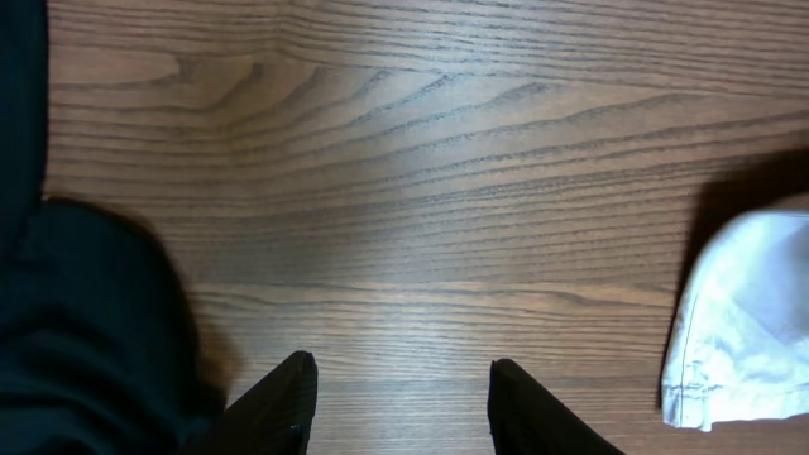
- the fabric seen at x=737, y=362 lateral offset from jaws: 23.6 cm to the right
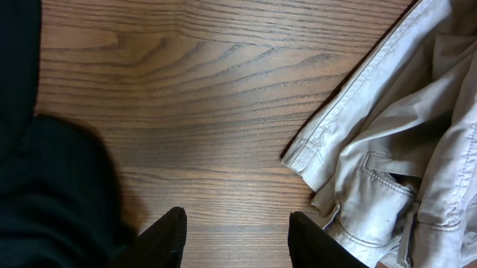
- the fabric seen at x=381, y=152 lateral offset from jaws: 13.0 cm to the right
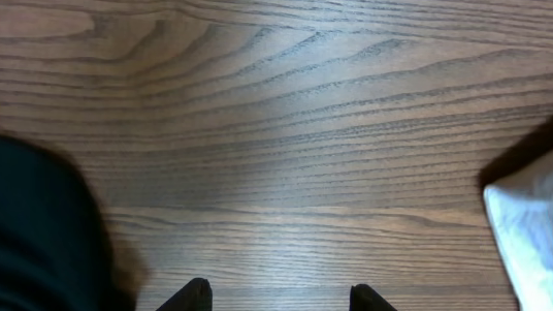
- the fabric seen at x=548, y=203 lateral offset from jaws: 19.9 cm to the right
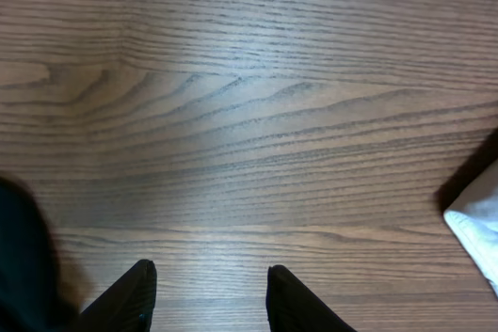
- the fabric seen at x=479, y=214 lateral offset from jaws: 22.5 cm to the right
